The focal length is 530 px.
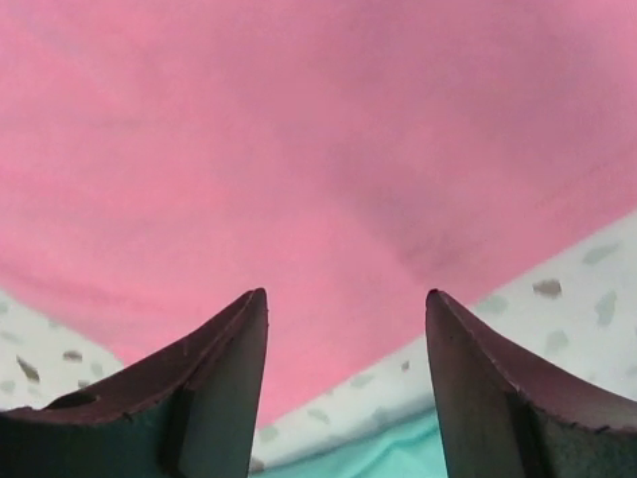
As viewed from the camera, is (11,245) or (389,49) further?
(11,245)

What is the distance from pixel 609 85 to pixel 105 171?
0.173 meters

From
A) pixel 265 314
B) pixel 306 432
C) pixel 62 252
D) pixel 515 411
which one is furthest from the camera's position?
pixel 306 432

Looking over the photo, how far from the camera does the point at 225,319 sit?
0.118 m

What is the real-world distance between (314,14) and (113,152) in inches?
3.49

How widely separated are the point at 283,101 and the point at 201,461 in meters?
0.119

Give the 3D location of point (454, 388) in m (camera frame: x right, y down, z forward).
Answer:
(0.028, 0.031, 0.107)

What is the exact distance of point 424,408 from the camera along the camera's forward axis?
0.254m

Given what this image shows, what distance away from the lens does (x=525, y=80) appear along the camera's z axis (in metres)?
0.157

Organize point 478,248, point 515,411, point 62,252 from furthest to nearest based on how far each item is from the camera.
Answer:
point 62,252 → point 478,248 → point 515,411

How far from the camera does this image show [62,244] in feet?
0.732

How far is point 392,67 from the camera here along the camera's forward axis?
0.161 m

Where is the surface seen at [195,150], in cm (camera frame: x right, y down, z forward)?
(-4.3, -3.1, 18.8)

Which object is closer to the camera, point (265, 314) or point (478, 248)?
point (265, 314)

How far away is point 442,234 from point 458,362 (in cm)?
9.6

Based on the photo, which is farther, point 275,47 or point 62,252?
point 62,252

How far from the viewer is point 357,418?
0.266m

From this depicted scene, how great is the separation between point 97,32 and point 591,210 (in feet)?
0.570

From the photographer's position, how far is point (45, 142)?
19.5 centimetres

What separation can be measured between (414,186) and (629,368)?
13.1 centimetres

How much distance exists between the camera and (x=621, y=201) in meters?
0.176

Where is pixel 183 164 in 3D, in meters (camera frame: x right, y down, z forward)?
(-0.048, -0.026, 0.192)

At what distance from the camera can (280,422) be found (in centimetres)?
27.7
